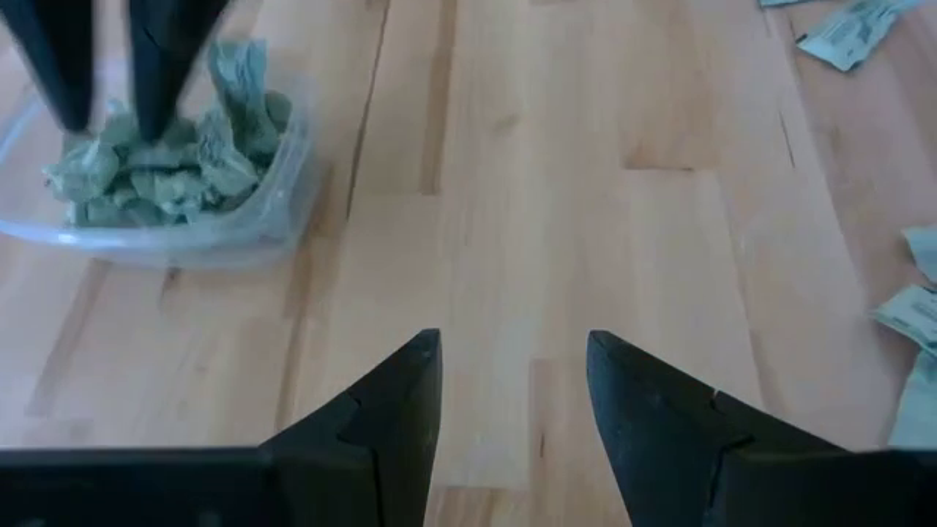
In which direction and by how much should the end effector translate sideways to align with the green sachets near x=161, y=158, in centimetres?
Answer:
14.9 cm to the left, roughly.
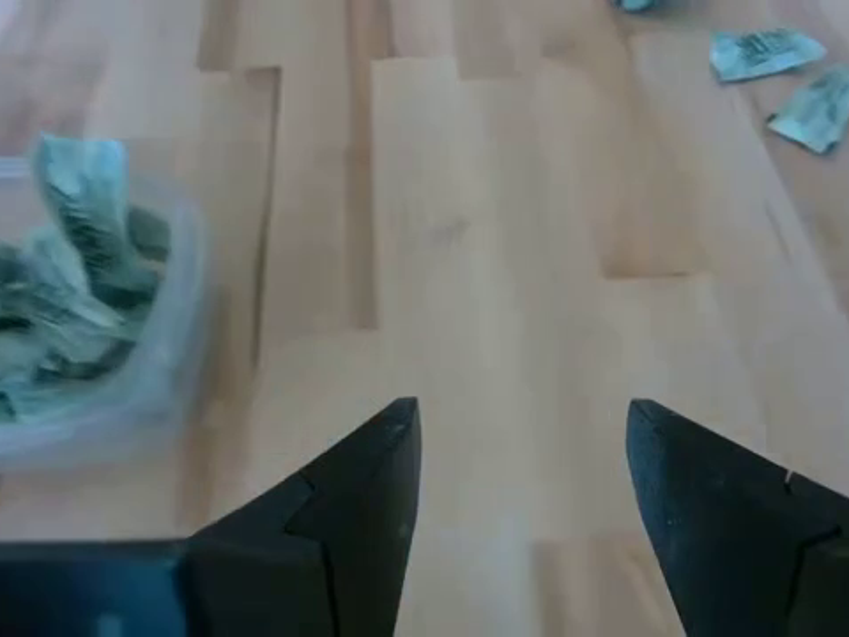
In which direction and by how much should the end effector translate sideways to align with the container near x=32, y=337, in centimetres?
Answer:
13.8 cm to the left, roughly.
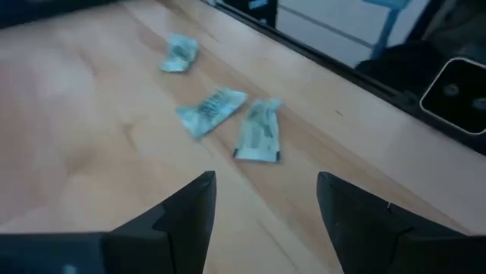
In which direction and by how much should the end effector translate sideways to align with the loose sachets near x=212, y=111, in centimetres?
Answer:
3.6 cm to the left, roughly.
